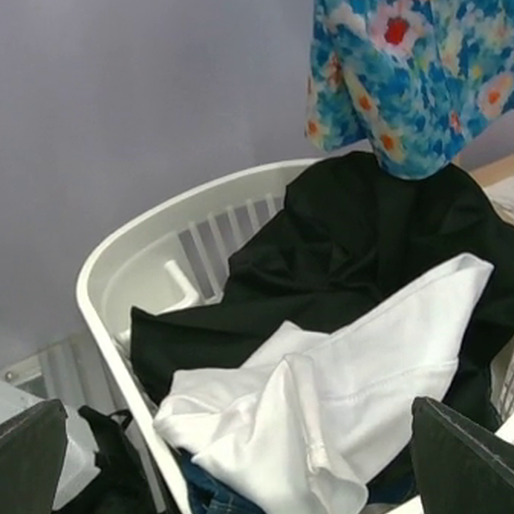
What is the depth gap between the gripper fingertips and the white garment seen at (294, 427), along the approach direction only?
12.3 centimeters

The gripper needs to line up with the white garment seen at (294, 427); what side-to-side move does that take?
Right: 2.9 centimeters

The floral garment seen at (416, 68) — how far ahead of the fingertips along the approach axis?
36.8 centimeters

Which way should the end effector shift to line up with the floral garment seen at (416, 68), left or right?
Right

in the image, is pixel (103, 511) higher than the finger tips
No

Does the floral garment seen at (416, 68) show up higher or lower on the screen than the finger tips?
Higher

